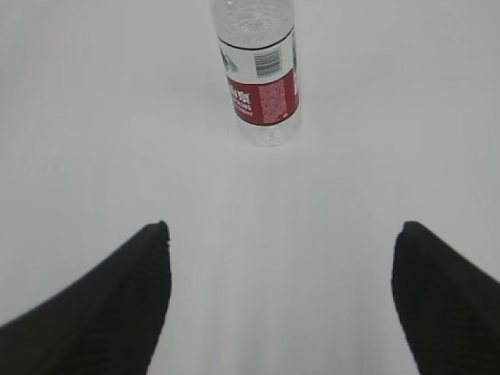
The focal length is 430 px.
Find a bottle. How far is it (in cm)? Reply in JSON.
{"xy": [251, 3], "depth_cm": 30.3}
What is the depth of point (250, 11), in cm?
30.6
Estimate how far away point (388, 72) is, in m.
0.473
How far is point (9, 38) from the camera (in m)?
0.544
